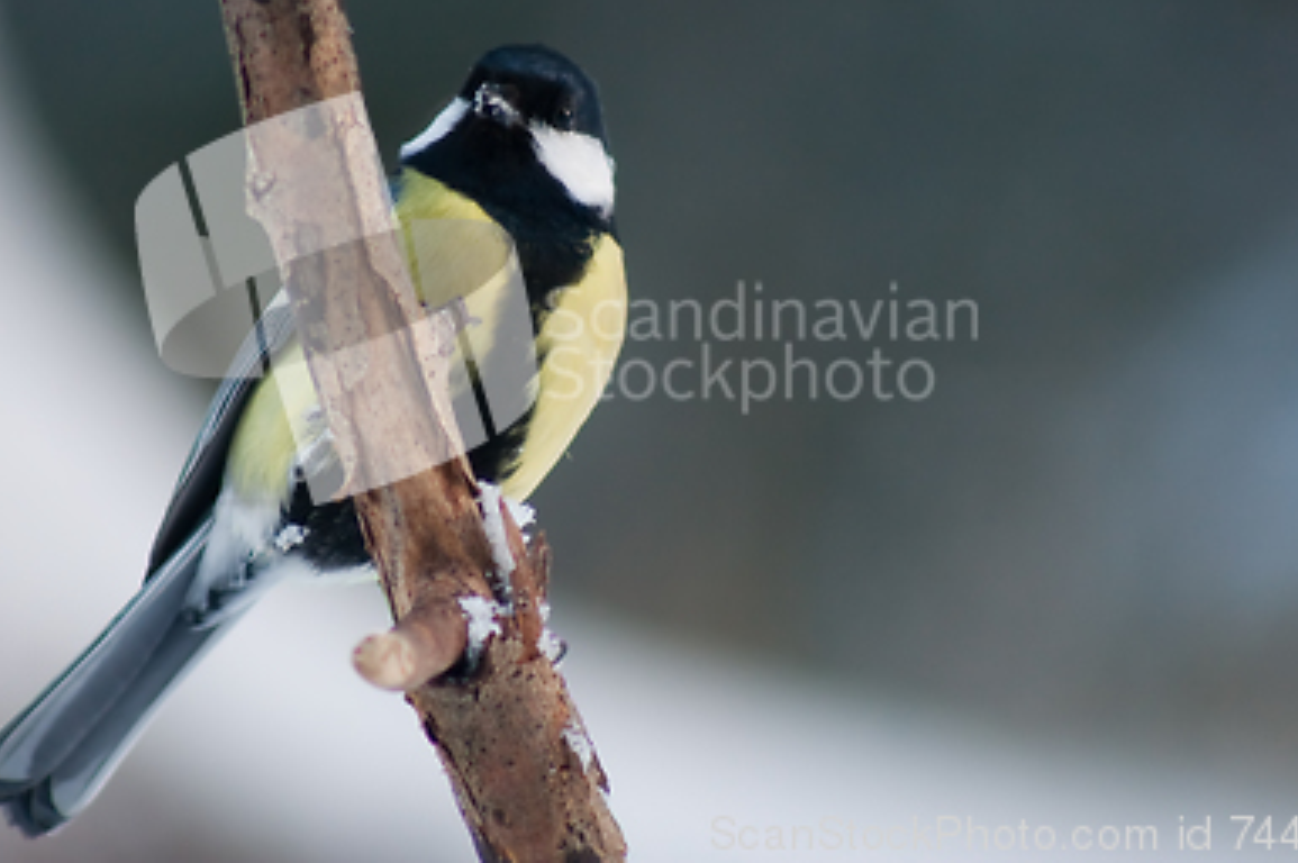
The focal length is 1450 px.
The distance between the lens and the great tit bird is 0.193 metres.
